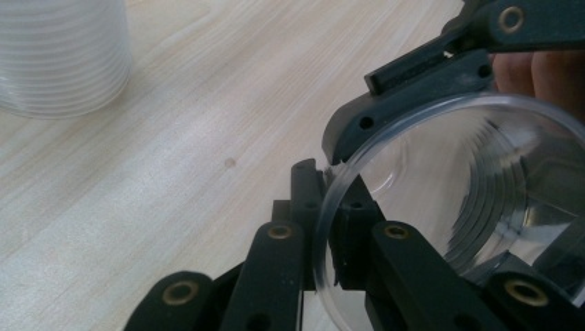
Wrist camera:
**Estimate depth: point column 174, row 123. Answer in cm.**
16.6 centimeters

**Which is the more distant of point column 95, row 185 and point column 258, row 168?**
point column 258, row 168

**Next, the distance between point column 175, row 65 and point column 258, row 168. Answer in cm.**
8.0 centimeters

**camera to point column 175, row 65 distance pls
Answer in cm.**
17.9 centimeters

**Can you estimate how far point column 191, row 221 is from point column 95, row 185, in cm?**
4.7 centimeters

